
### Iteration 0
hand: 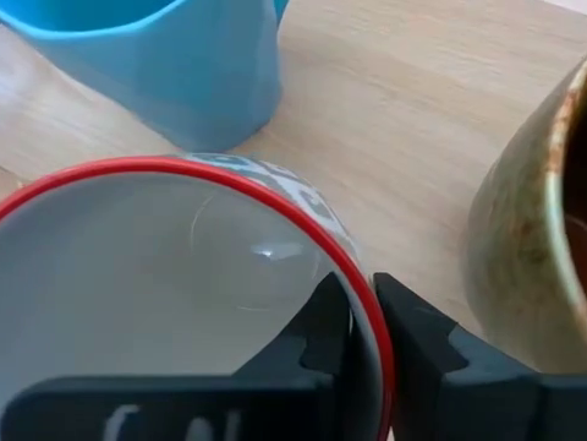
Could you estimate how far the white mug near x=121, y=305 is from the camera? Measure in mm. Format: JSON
{"estimate_mm": 114}

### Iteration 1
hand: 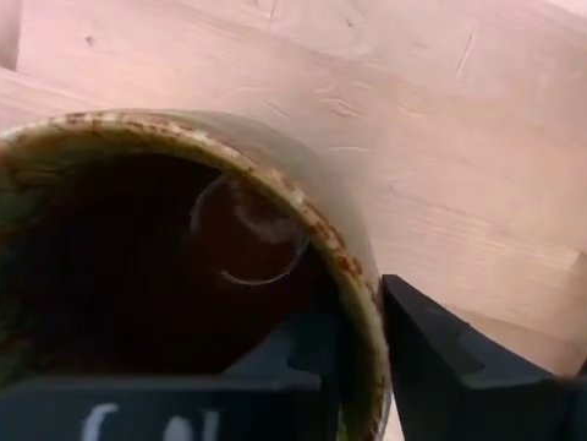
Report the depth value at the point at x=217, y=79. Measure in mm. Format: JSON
{"estimate_mm": 171}
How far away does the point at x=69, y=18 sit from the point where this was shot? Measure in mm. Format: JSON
{"estimate_mm": 170}

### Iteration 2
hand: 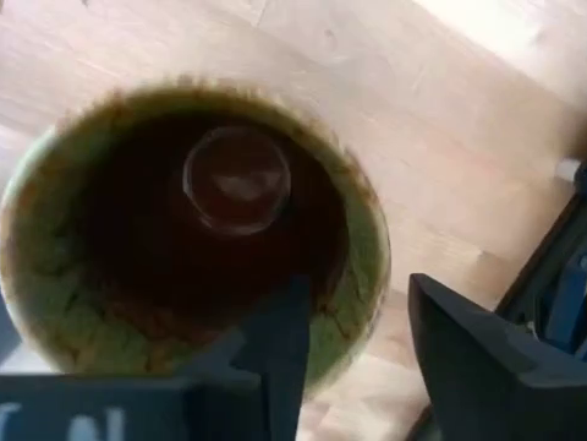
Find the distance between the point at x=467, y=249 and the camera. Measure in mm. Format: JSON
{"estimate_mm": 231}
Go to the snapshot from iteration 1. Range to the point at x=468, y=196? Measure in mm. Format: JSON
{"estimate_mm": 177}

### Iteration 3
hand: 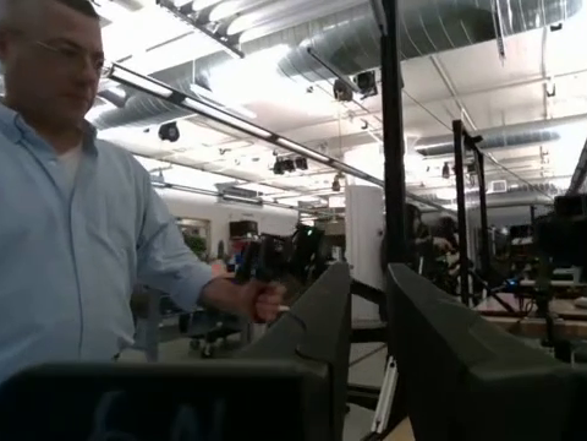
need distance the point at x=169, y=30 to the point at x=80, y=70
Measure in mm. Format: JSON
{"estimate_mm": 2265}
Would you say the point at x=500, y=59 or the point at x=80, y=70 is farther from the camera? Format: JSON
{"estimate": "point at x=500, y=59"}
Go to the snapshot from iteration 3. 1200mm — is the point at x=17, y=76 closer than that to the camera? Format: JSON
{"estimate": true}
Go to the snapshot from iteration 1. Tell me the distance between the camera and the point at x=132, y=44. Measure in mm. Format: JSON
{"estimate_mm": 170}
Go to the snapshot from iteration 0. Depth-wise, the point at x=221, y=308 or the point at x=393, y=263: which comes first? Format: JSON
{"estimate": "point at x=221, y=308"}
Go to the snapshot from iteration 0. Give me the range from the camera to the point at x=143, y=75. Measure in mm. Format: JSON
{"estimate_mm": 127}
